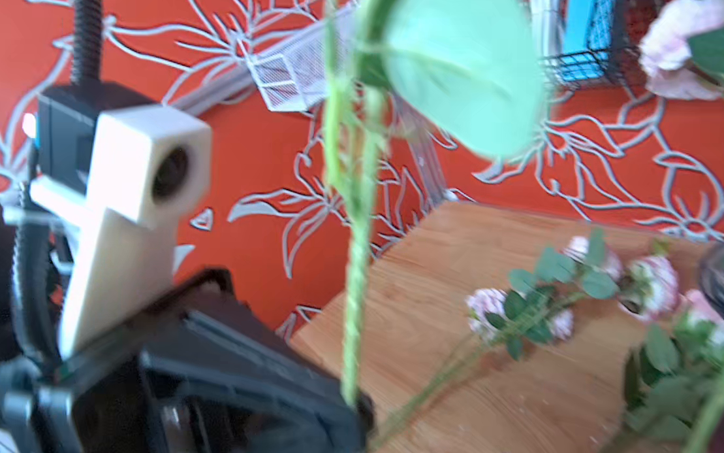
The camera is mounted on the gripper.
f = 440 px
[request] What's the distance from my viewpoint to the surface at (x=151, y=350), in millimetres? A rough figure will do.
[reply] Looks like 149 mm.
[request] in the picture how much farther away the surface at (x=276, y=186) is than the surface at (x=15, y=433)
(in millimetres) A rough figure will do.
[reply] My estimate is 694 mm.
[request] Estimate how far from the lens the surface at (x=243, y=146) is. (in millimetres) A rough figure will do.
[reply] It's roughly 784 mm from the lens.
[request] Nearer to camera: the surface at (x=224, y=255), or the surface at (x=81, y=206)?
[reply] It looks like the surface at (x=81, y=206) is nearer.
